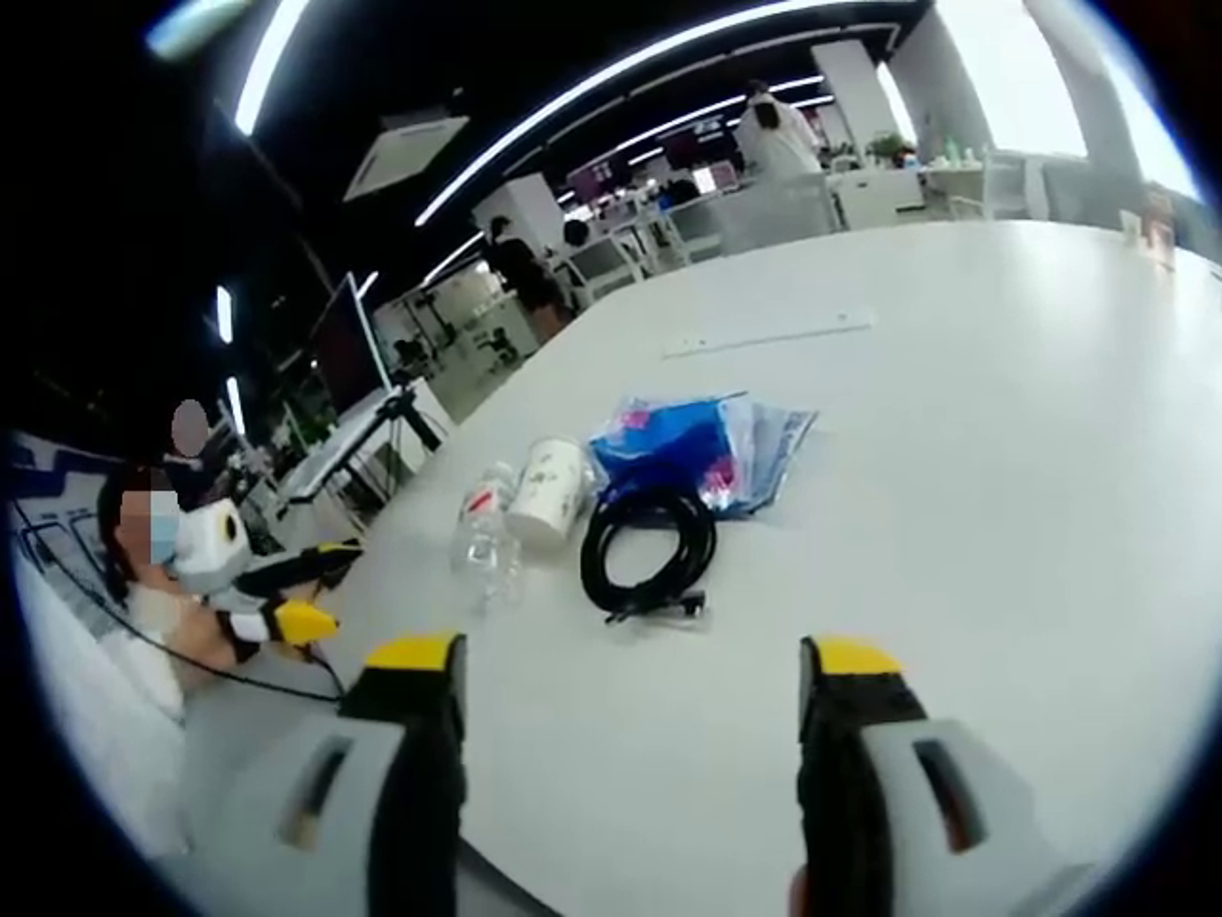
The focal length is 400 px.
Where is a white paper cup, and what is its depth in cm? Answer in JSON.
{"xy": [548, 497], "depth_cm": 31.5}
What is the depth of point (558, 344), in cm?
92.7
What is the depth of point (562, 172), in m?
4.597
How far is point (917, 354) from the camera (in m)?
0.311
